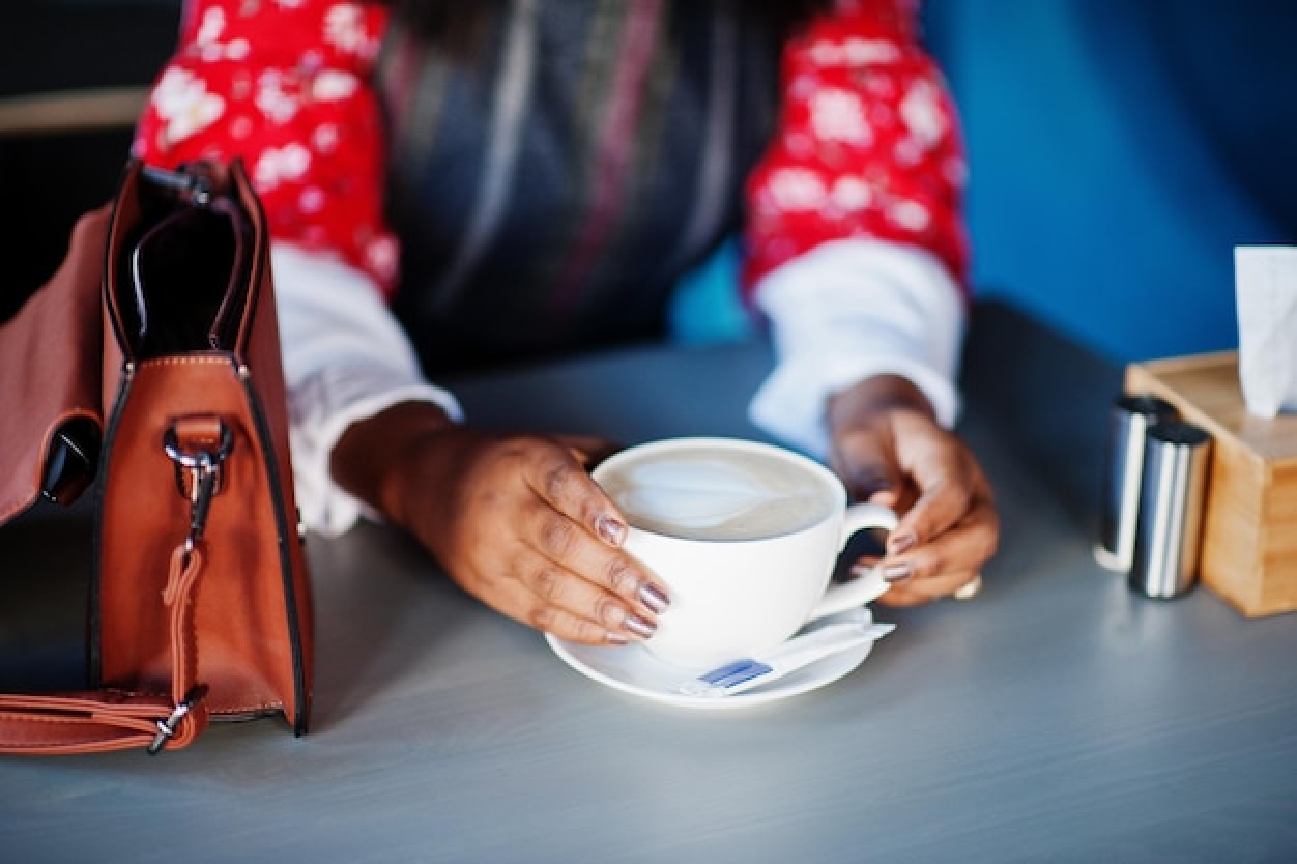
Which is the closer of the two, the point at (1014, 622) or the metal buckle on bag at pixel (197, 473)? The metal buckle on bag at pixel (197, 473).
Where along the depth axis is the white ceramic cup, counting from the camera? 98.9 cm.
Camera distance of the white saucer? 104.0 cm.
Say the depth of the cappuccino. 103.6 cm.
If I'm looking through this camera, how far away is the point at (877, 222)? 150.0 cm.
